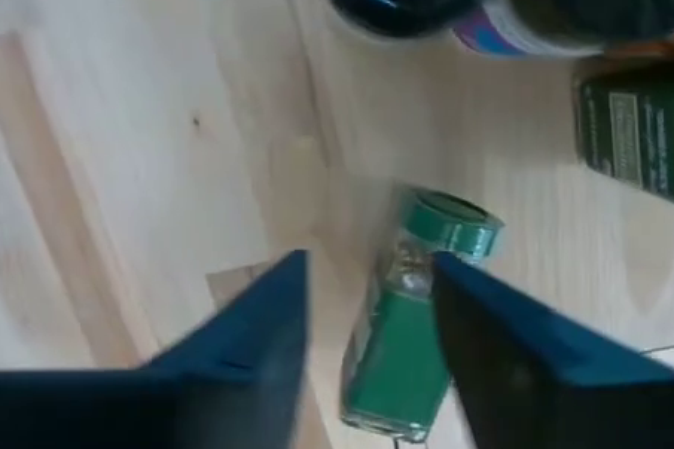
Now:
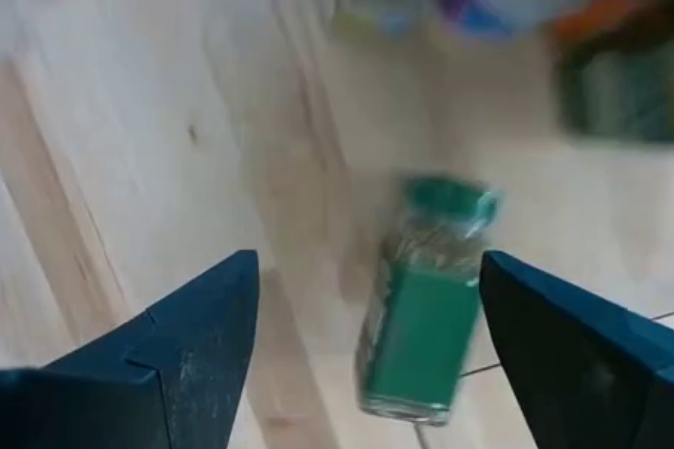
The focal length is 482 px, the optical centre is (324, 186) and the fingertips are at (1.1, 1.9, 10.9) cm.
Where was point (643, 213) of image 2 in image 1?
[654, 250]
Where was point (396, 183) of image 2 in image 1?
[397, 192]
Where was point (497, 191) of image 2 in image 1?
[499, 220]
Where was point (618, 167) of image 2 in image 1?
[632, 201]
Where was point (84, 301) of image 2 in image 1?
[83, 274]
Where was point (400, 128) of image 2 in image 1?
[408, 135]
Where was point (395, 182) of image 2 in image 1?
[396, 190]
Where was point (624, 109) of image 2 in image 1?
[638, 157]
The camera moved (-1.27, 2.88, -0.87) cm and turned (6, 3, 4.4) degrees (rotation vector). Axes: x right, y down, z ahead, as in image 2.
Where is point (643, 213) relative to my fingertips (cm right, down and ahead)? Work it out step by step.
Same point in image 1: (654, 250)
Lens distortion: small
Without the rotation = (654, 250) rotated by (-6, -3, -4.4) degrees = (629, 275)
Disparity in y = 275 - 213 = 62 px
Pixels from centre = 275 - 186 = 89 px
Depth = (focal length * move down - pixels from centre * move ahead) / disparity = (482 * 2.88 - 89 * (-0.87)) / 62 = (1388.16 - (-77.43)) / 62 = 1465.59 / 62 = 23.6 cm
Right of the camera = (x - centre x) * depth / focal length = (643 - 324) * 23.6 / 482 = 15.6 cm
Down from the camera = (y - centre y) * depth / focal length = (213 - 186) * 23.6 / 482 = 1.3 cm
From the fingertips = (right, down, depth) - fingertips = (15.6, 1.3, 23.6) - (1.1, 1.9, 10.9) = (14.5, -0.6, 12.7) cm
Between the fingers? no
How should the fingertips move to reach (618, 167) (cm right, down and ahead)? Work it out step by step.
Same point in image 1: (632, 201)
Lens distortion: small
Without the rotation = (632, 201) rotated by (-6, -3, -4.4) degrees = (601, 228)
Disparity in y = 228 - 167 = 61 px
Pixels from centre = 228 - 186 = 42 px
Depth = (focal length * move down - pixels from centre * move ahead) / disparity = (482 * 2.88 - 42 * (-0.87)) / 61 = (1388.16 - (-36.54)) / 61 = 1424.7 / 61 = 23.4 cm
Right of the camera = (x - centre x) * depth / focal length = (618 - 324) * 23.4 / 482 = 14.3 cm
Down from the camera = (y - centre y) * depth / focal length = (167 - 186) * 23.4 / 482 = -0.9 cm
From the fingertips = (right, down, depth) - fingertips = (14.3, -0.9, 23.4) - (1.1, 1.9, 10.9) = (13.2, -2.8, 12.5) cm
Between the fingers? no
